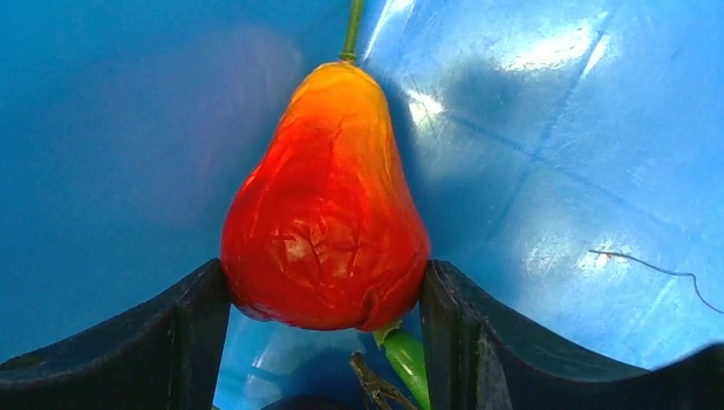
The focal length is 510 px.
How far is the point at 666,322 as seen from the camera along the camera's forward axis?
0.160 meters

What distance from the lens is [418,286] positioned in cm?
13.4

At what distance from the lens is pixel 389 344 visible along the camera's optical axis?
17.0 cm

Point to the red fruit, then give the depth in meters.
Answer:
[325,206], 0.123 meters

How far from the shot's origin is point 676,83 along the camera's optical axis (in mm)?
147

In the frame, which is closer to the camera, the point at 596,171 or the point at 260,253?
the point at 260,253

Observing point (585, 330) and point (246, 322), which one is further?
point (246, 322)

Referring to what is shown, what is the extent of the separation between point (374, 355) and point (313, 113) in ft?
0.294

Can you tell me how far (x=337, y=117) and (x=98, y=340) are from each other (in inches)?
3.07

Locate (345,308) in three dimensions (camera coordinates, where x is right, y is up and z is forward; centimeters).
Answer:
(-0.4, -2.5, 12.2)

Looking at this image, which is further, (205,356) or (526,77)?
(526,77)

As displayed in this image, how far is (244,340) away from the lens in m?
0.189

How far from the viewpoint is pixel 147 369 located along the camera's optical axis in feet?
0.264

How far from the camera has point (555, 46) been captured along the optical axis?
15.2 cm

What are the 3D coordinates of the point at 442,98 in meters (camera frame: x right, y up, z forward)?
(0.025, 0.033, 0.161)

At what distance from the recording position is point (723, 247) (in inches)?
6.01

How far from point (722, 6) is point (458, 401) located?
0.131m

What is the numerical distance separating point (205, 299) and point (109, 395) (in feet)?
0.156
